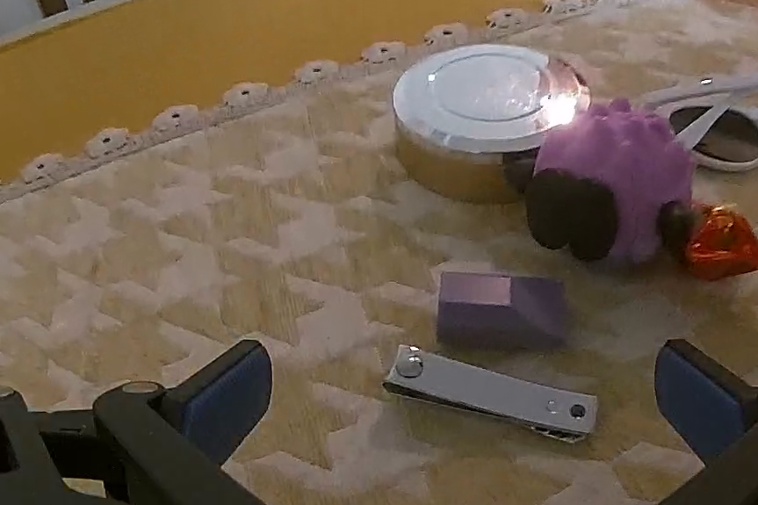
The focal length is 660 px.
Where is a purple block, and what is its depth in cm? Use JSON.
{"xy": [482, 309], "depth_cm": 18.0}
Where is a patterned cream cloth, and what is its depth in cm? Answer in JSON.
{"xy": [283, 226], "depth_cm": 22.8}
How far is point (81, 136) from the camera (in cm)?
27.6
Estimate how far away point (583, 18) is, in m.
0.342
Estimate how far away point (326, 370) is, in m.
0.183
